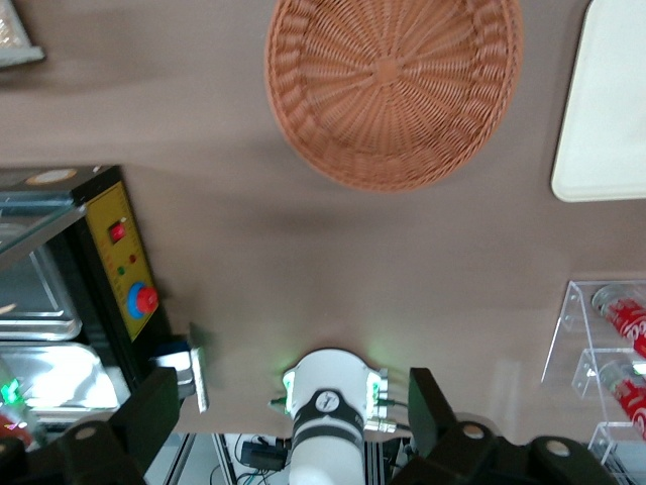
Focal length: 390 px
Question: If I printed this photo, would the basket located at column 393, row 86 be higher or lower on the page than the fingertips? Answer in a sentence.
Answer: In the photo, the basket located at column 393, row 86 appears higher than the fingertips.

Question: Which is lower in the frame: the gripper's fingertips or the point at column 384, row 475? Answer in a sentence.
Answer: The point at column 384, row 475 is lower in the frame.

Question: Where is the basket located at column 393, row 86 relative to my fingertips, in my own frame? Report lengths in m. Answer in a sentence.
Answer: You'd move 0.100 m right, 0.200 m up and 0.373 m forward.

